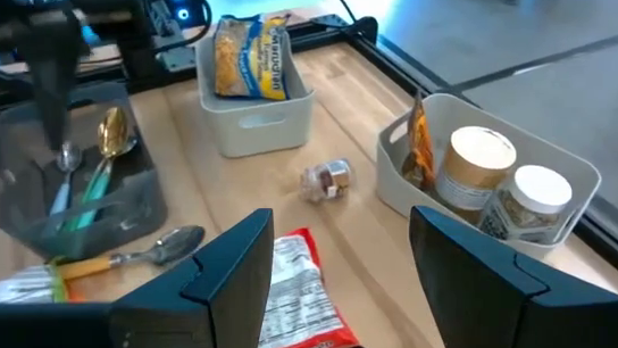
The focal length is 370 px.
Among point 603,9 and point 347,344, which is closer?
point 347,344

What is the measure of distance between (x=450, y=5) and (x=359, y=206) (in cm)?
302.2

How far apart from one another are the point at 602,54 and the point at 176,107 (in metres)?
2.873

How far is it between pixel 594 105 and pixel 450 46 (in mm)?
903

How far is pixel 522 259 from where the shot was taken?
2.92 inches

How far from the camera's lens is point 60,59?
22.9 cm

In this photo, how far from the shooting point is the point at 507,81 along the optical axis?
84.11 inches

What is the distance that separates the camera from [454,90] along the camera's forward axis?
2.056m

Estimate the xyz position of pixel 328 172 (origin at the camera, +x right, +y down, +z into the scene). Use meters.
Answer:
(0.022, -0.002, 0.413)

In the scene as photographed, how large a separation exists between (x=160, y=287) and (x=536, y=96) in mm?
2401

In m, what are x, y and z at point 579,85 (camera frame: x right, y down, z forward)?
(1.584, -0.514, 2.100)

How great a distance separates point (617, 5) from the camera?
2876 mm

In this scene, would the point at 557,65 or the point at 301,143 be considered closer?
the point at 301,143

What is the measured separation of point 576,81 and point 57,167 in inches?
102.63

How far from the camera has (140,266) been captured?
377mm

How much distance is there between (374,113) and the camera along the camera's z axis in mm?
551

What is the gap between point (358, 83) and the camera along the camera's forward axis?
0.605 metres

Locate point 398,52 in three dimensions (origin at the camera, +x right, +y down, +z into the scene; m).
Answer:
(0.575, -0.781, 2.355)

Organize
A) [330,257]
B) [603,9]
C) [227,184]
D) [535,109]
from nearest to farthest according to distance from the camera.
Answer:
[330,257] < [227,184] < [535,109] < [603,9]

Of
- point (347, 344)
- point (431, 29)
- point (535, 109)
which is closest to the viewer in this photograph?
point (347, 344)

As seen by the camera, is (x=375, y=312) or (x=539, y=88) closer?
(x=375, y=312)

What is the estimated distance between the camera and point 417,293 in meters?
0.356

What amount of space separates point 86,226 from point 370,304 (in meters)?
0.277
